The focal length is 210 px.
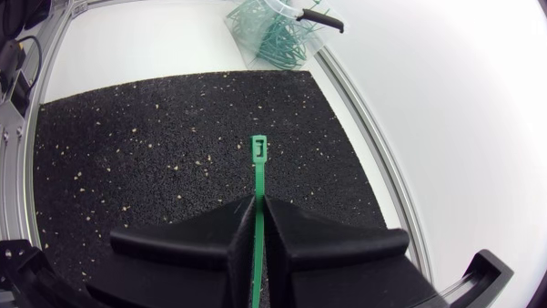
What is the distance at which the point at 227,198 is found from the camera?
10.71 inches

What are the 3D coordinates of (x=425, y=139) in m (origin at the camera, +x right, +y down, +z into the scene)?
(0.359, -0.028, 0.391)

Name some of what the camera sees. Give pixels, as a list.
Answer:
- green cable tie [258,169]

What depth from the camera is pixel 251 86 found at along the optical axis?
0.376 m

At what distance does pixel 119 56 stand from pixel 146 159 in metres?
0.236

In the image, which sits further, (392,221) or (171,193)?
(392,221)

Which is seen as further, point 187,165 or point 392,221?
point 392,221

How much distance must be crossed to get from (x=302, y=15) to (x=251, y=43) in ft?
0.427

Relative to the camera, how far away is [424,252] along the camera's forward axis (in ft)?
1.271

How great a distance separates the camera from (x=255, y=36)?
1.128 ft

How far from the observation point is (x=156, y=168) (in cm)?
24.3

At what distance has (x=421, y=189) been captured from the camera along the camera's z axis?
416mm

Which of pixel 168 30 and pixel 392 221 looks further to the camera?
pixel 392 221

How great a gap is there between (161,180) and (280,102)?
257 mm

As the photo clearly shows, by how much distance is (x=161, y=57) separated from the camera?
0.325 m

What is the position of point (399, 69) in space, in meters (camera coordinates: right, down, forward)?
(0.305, -0.197, 0.401)

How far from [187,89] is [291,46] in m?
0.225

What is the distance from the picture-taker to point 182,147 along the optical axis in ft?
0.890
